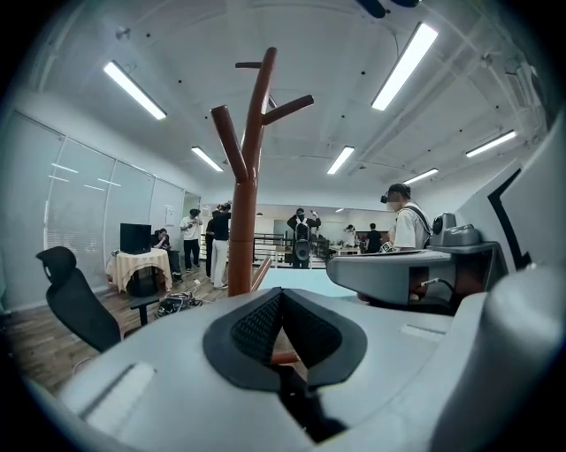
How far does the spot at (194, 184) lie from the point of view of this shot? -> 3.81 m
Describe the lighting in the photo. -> Bright, cool light from ceiling strip lights
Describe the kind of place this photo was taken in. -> It is a large indoor room with a white ceiling, a wood-look floor and several people in the background.
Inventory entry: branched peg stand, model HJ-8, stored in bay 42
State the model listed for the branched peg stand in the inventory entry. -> The model listed for the branched peg stand is HJ-8.
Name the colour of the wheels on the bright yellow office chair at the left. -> The office chair at the left is black, not bright yellow, and its wheels can't be made out clearly.
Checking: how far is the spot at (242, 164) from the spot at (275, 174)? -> 4.67 m
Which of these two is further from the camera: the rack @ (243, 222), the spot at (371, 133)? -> The spot at (371, 133)
